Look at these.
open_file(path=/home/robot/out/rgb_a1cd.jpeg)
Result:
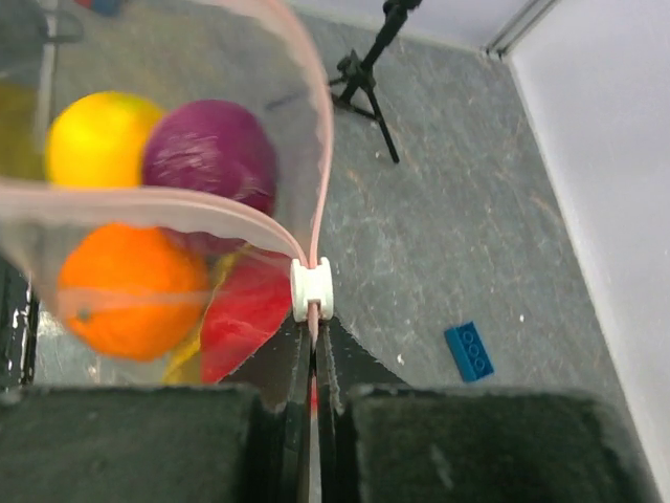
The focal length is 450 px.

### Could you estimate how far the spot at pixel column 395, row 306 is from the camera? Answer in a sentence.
The spot at pixel column 395, row 306 appears at a camera distance of 527 millimetres.

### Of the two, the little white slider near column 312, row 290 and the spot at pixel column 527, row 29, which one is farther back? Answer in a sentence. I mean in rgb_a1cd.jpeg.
Depth comparison of the little white slider near column 312, row 290 and the spot at pixel column 527, row 29: the farther is the spot at pixel column 527, row 29.

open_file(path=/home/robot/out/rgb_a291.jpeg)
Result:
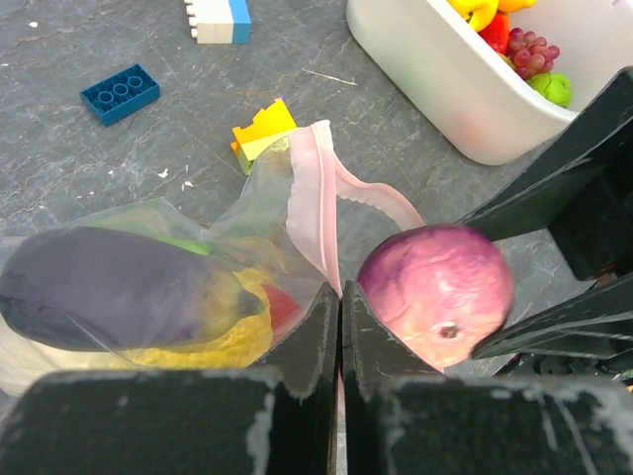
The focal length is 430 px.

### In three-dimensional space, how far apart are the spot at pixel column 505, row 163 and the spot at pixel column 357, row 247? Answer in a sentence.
A string stretched from the spot at pixel column 505, row 163 to the spot at pixel column 357, row 247 would measure 250 millimetres.

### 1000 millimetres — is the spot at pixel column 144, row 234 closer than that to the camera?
Yes.

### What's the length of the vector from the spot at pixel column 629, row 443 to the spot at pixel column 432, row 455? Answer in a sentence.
The real-world distance between the spot at pixel column 629, row 443 and the spot at pixel column 432, row 455 is approximately 14 millimetres.

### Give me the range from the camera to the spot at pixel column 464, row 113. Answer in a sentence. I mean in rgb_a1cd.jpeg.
The spot at pixel column 464, row 113 sits 715 millimetres from the camera.

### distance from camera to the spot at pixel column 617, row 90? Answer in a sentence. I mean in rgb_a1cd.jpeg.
Measured from the camera, the spot at pixel column 617, row 90 is 682 millimetres away.

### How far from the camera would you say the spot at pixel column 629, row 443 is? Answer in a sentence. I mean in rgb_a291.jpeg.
The distance between the lens and the spot at pixel column 629, row 443 is 29 millimetres.

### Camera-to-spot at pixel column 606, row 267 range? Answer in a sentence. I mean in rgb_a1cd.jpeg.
The range from the camera to the spot at pixel column 606, row 267 is 686 millimetres.

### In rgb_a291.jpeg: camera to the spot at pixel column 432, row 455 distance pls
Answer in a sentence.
Relative to the camera, the spot at pixel column 432, row 455 sits at a depth of 29 millimetres.

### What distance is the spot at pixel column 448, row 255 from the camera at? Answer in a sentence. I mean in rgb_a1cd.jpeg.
Along the camera's viewing axis, the spot at pixel column 448, row 255 is 590 millimetres out.

